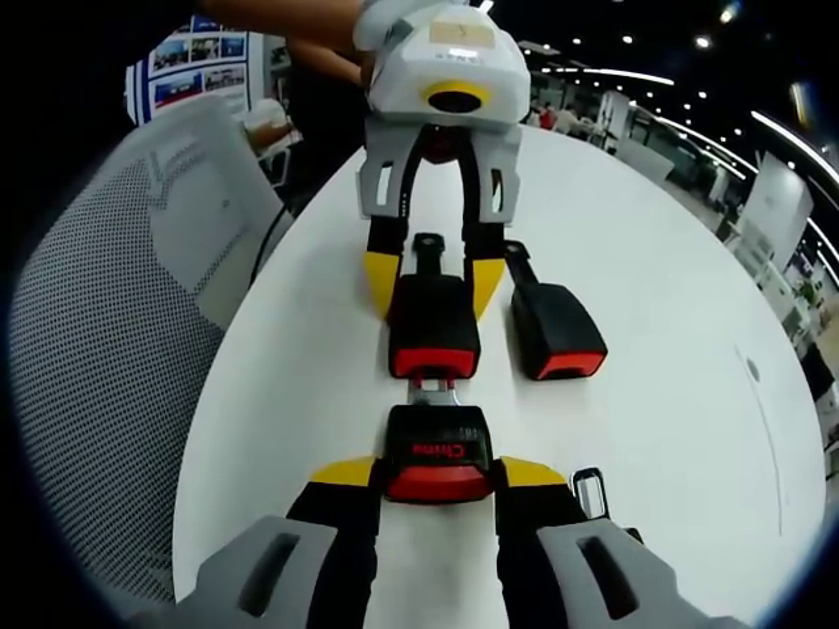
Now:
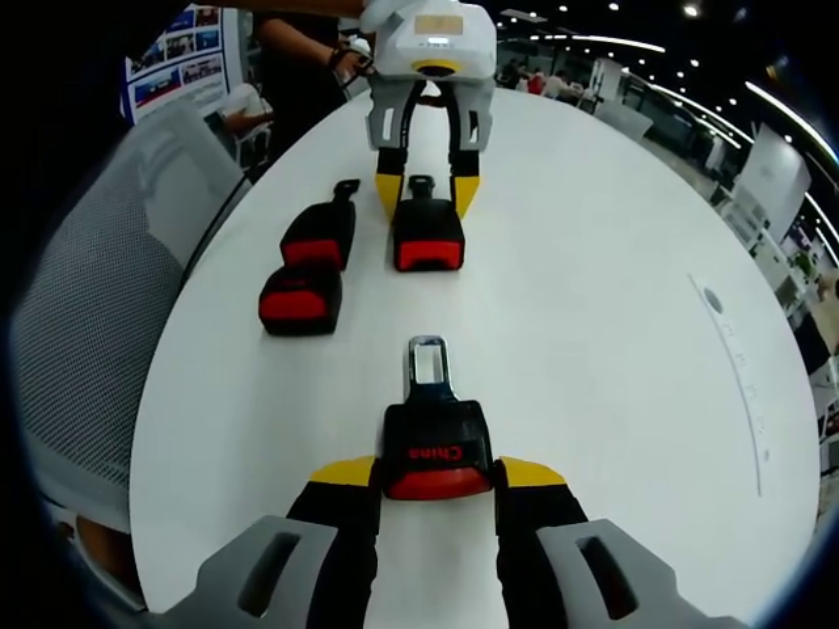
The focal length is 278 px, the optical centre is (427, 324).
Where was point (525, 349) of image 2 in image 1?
[642, 456]
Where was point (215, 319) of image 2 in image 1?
[278, 428]
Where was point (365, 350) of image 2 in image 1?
hidden
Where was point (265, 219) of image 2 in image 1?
[324, 275]
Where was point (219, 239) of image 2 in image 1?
[259, 293]
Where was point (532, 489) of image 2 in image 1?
on the gripper
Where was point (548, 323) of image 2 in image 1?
[655, 425]
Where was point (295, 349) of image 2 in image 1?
hidden
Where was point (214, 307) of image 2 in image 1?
[271, 407]
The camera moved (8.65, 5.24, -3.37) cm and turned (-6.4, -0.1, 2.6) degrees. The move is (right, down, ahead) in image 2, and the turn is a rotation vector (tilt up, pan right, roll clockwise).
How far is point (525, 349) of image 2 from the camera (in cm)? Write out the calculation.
In image 1: (642, 456)
Lens distortion: too large to triangulate
Depth ≈ 17.2 cm
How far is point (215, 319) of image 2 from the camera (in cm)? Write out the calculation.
In image 1: (278, 428)
Lens distortion: too large to triangulate
Depth ≈ 17.6 cm
